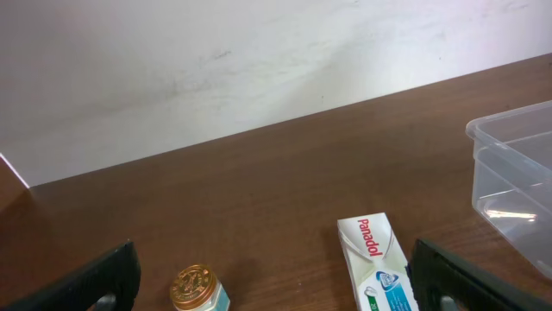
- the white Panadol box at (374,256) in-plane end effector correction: 0.09 metres right, then 0.12 metres down
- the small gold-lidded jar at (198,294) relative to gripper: 0.06 metres left, then 0.13 metres down, then 0.09 metres forward
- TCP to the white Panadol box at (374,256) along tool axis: 0.11 metres
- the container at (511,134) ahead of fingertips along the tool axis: 0.19 metres
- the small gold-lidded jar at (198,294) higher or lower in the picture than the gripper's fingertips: lower
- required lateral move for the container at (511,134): right
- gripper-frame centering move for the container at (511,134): 0.23 metres right, then 0.03 metres down
